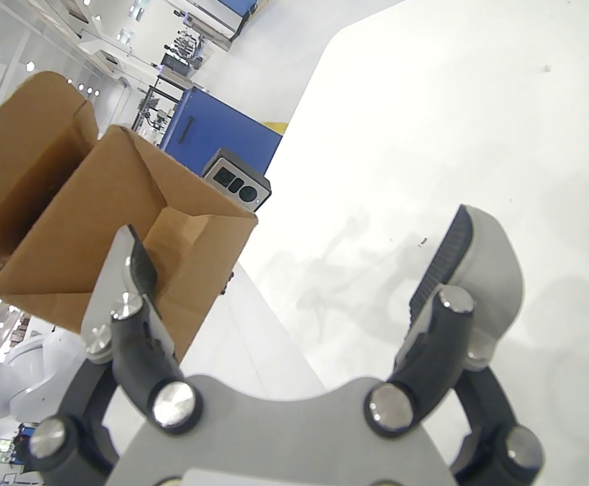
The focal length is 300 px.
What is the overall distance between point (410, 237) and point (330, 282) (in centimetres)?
12.8

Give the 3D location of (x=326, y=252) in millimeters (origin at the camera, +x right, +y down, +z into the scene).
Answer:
(53, 14, 452)

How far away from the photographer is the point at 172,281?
0.461 ft

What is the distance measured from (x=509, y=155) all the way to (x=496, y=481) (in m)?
0.31

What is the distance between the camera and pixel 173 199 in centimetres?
14.6

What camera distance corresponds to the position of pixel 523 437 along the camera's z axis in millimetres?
71

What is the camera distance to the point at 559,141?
25.3 cm

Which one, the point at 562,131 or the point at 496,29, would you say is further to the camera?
the point at 496,29

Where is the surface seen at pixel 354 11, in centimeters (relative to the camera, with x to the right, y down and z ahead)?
(48.3, -175.9, 206.1)

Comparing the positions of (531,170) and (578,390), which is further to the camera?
(531,170)

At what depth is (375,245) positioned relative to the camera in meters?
0.38

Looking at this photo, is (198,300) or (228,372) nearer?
(198,300)

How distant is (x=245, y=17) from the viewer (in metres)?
4.86

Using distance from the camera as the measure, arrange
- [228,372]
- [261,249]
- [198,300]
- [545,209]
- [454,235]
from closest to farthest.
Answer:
1. [454,235]
2. [198,300]
3. [545,209]
4. [261,249]
5. [228,372]

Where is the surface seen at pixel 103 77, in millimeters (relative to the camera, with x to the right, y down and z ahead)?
(-3899, -3391, 5406)

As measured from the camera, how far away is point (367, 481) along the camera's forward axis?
53 mm

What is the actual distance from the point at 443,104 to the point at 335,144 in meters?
0.19

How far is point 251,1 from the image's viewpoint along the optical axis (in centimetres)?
450.7

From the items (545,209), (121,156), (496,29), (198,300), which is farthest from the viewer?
(496,29)

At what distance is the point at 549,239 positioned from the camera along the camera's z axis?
243 millimetres

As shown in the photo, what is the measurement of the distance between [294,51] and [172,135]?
7.009 ft

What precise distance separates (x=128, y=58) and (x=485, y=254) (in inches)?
275.65

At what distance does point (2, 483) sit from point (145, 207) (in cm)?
620.1
